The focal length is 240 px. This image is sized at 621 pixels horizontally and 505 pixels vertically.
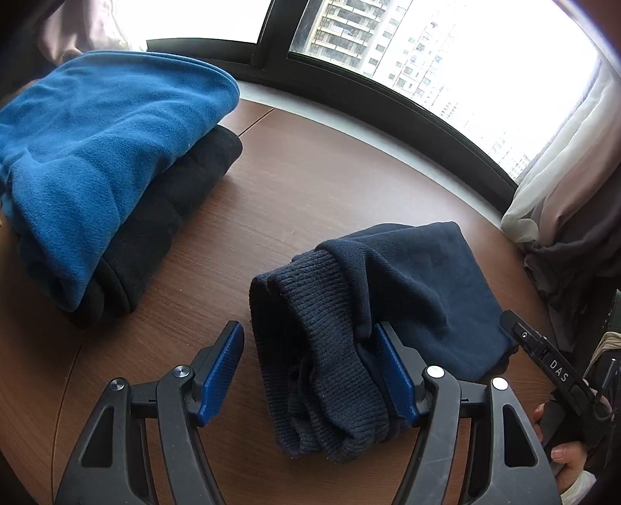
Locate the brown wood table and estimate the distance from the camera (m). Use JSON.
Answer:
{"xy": [303, 202], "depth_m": 0.233}

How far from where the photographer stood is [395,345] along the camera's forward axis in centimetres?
8.8

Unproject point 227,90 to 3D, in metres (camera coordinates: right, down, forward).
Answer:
(-0.063, -0.136, 0.143)

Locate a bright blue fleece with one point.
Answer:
(97,155)

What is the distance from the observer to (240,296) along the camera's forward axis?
160 millimetres

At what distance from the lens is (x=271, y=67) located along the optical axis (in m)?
0.380

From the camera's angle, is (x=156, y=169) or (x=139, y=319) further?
(x=139, y=319)

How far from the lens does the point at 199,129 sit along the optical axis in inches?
5.01

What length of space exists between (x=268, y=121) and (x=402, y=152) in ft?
0.902

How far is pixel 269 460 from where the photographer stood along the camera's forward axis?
0.106m

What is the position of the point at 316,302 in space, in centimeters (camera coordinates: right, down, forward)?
(0.3, 1.5, 9.0)

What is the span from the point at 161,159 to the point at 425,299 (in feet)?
0.536

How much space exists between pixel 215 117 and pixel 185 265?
0.110 m

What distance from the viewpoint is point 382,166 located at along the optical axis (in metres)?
0.348

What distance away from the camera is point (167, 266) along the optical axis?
15.2 cm

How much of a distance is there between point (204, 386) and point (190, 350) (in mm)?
74

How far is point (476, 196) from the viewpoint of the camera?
0.477m

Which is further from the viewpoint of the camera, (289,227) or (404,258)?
(289,227)
